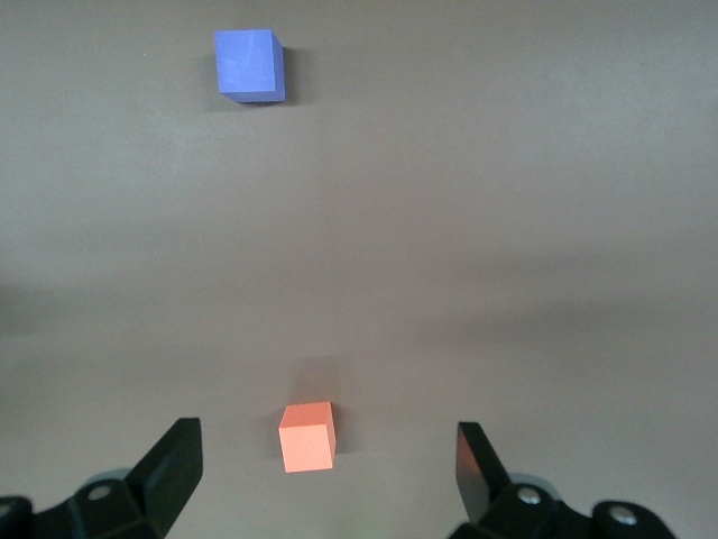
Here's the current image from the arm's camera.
What's the difference between how far the orange block near (306,436) is and how far pixel (548,505) is from the camera? Give it in centimeters. Reply in plain English.
43.6 centimeters, approximately.
Is the purple block near (248,64) located more distant from the camera compared to pixel (261,437)? (yes/no)
No.
What is the true 3D distance from the purple block near (248,64) to the orange block near (306,436)? Give it in centimeters. Reply in plain English.
The distance is about 43.2 centimeters.
Depth reading at pixel (250,495)? Give it in centimeters. Reply in plain English.
About 62.3 centimeters.
